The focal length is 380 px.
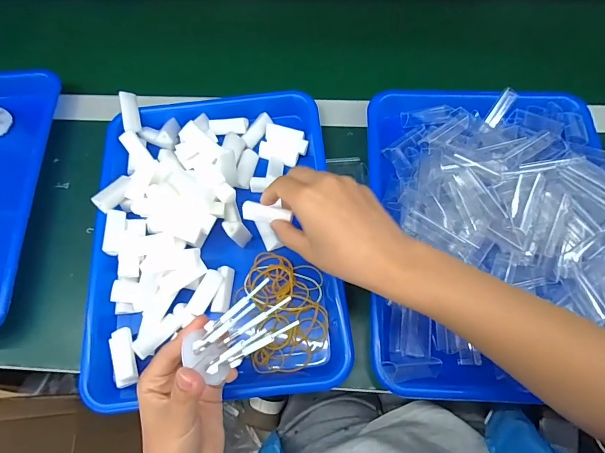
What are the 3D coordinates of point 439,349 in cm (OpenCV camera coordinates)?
(12.6, 11.3, 34.9)

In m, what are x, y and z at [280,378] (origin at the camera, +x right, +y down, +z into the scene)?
(-0.020, 0.143, 0.355)

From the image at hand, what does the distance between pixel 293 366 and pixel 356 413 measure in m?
0.217

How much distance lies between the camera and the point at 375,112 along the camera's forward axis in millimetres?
438

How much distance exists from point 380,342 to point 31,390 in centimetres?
44.1

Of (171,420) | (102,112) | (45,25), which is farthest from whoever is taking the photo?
(45,25)

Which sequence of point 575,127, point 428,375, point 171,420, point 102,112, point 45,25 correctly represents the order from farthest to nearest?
point 45,25
point 102,112
point 575,127
point 428,375
point 171,420

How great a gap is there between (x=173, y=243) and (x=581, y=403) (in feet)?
1.168

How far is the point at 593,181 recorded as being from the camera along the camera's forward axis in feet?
1.123

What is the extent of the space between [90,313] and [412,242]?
0.305 meters

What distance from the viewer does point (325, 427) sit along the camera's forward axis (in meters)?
0.501

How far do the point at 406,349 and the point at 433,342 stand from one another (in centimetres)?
2.6

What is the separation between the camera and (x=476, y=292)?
262mm

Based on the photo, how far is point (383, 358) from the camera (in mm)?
337

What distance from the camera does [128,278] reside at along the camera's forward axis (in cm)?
37.1

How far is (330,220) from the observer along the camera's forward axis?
10.99 inches

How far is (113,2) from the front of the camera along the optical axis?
0.763 m

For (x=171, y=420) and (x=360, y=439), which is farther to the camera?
(x=360, y=439)

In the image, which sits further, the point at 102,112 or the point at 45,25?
the point at 45,25

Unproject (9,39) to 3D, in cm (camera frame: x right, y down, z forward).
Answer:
(-62.5, -40.0, 79.9)

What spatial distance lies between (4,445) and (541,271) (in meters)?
0.601

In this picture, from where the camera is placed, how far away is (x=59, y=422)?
0.501 metres

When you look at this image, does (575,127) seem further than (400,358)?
Yes
